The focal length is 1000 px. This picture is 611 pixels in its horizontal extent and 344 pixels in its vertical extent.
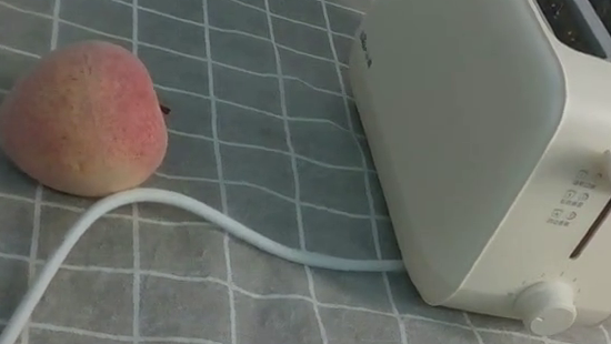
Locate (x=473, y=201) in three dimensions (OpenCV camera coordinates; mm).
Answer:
(84, 15, 495)

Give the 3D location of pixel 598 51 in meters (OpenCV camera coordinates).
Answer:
(0.148, -0.061, 0.505)

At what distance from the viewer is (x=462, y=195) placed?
0.501 m

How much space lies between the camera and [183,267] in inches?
20.09

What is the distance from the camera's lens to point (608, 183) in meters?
0.479

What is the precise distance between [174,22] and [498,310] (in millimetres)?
287

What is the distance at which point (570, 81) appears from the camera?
0.451 m

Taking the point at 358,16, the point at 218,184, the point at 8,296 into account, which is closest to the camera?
the point at 8,296

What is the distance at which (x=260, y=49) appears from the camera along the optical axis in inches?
27.20

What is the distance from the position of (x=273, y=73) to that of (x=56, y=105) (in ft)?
0.776

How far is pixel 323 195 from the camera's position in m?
0.601

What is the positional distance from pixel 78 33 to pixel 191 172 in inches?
4.75

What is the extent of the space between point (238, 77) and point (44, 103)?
209 millimetres

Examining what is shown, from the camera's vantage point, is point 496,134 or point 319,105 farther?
point 319,105

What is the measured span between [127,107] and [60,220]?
6.8cm

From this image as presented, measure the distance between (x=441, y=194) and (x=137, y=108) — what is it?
160 millimetres

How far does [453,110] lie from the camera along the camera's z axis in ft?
1.695

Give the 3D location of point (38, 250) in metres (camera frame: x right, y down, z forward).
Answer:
(-0.126, 0.037, 0.478)

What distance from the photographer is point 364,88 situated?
619mm

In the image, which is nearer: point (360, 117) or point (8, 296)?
point (8, 296)

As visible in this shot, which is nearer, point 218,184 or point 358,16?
point 218,184

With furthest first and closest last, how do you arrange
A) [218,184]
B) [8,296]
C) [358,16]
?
1. [358,16]
2. [218,184]
3. [8,296]

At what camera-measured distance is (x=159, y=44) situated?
25.25 inches
